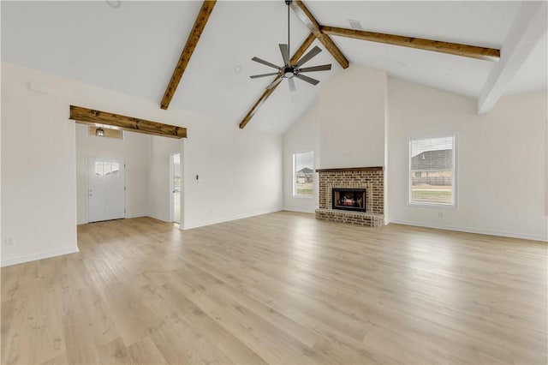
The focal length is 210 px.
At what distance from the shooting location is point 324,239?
4379 mm

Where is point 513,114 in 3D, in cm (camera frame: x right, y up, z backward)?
(493, 140, -436)

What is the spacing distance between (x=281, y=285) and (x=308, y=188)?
5546 millimetres

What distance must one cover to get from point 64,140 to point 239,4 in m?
3.82

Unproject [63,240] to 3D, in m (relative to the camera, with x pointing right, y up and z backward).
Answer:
(-3.59, -0.99, -3.62)

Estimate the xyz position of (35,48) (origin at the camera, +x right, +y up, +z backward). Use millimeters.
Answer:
(-3566, 2004, -3170)

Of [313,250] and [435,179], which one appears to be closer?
[313,250]

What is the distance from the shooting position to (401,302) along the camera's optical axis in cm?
216

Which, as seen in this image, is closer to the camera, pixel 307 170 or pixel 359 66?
pixel 359 66

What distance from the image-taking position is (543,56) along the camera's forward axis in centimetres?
287

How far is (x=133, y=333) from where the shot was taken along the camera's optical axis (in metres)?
1.75

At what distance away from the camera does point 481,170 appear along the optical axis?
15.5ft

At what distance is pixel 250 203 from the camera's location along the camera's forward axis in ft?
23.5

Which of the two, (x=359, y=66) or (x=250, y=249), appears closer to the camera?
(x=250, y=249)

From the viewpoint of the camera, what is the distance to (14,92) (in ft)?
10.5

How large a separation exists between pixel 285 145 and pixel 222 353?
7.45m

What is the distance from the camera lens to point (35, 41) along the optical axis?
10.2 ft

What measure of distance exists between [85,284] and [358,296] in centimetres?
322

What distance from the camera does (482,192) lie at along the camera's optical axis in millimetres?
4723

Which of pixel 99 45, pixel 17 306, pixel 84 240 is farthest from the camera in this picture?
pixel 84 240

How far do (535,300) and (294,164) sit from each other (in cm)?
666

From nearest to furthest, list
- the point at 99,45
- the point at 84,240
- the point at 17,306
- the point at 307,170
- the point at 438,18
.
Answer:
the point at 17,306, the point at 438,18, the point at 99,45, the point at 84,240, the point at 307,170

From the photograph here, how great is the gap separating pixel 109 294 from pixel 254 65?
5040 mm
